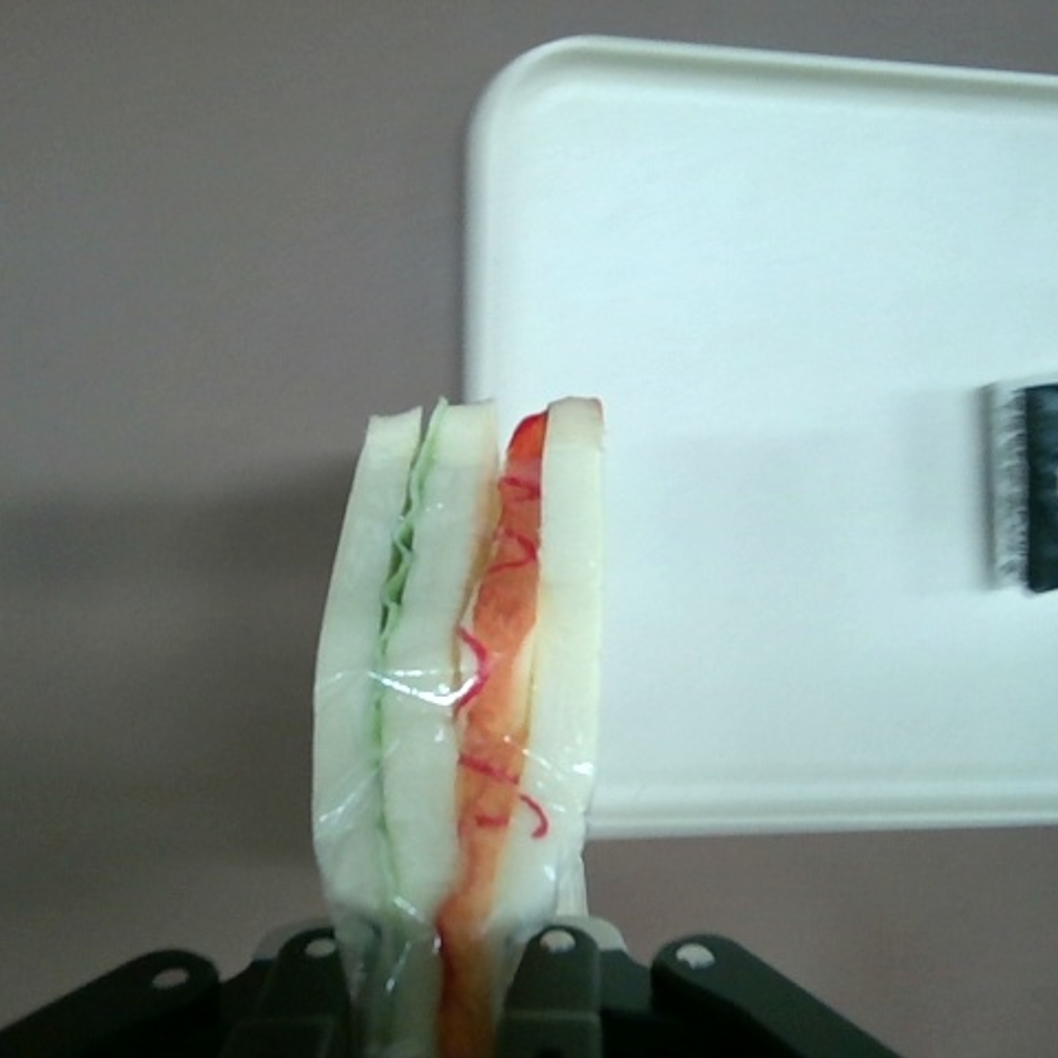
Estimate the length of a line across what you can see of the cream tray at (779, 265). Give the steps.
True size ~ 27.9 cm
Opposite edges: (864, 62), (864, 827)
Apparent size = 827 - 62 = 765 px
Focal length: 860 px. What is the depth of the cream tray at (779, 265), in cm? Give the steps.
Depth = focal length * true size / apparent size = 860 * 27.9 / 765 = 31.4 cm
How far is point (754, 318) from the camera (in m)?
0.30
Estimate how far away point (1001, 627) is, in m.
0.33
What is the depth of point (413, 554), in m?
0.13
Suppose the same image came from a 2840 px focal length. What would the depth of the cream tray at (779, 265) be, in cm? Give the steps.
Depth = focal length * true size / apparent size = 2840 * 27.9 / 765 = 103.6 cm
